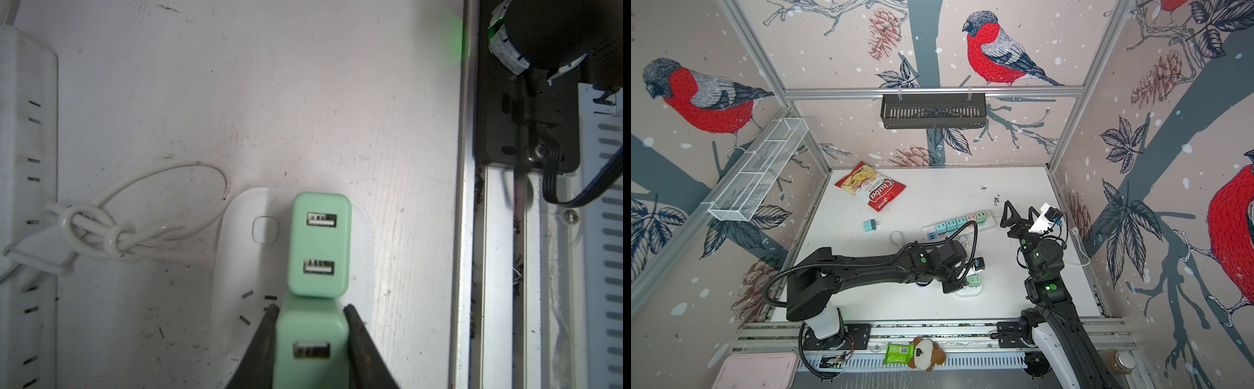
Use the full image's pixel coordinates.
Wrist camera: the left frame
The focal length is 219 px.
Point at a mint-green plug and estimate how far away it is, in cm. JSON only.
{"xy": [310, 347], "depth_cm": 7.5}
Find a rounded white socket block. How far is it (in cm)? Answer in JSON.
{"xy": [242, 263], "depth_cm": 13.4}
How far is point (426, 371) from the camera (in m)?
0.153
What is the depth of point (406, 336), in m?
0.156
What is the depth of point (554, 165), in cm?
15.6
